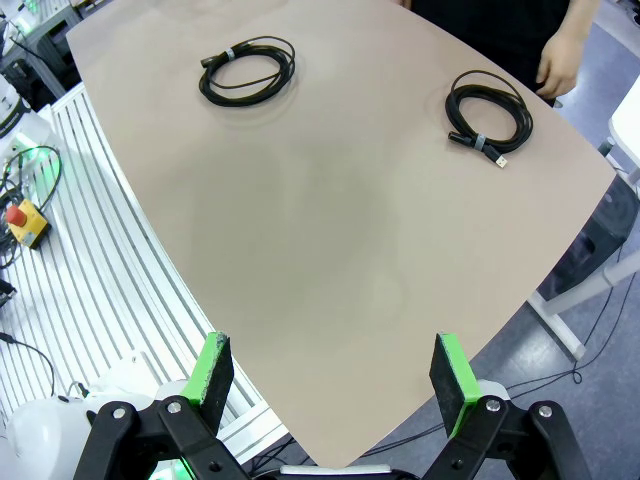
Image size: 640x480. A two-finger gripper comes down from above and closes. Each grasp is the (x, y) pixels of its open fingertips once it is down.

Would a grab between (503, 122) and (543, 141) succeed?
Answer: Yes

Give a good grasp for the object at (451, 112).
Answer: [[511, 126], [535, 139]]

